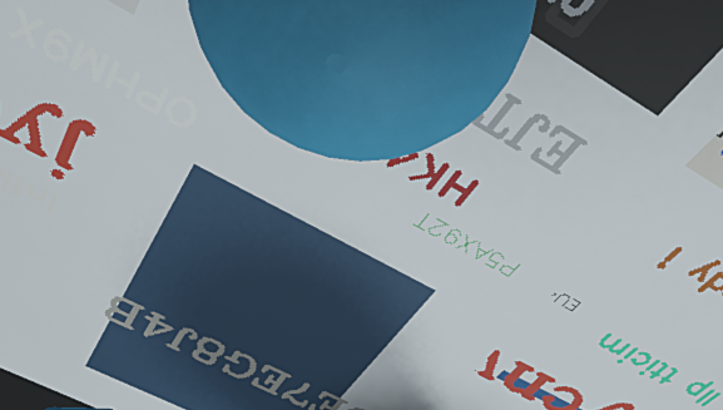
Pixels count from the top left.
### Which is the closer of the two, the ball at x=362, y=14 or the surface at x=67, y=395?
the ball at x=362, y=14

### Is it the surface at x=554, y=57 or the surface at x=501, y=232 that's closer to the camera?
the surface at x=554, y=57

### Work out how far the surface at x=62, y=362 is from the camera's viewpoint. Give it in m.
0.279 m

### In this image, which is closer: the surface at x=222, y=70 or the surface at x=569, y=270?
the surface at x=222, y=70

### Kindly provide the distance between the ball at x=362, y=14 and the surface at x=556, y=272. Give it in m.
0.133 m

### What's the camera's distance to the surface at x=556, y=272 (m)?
0.225 m

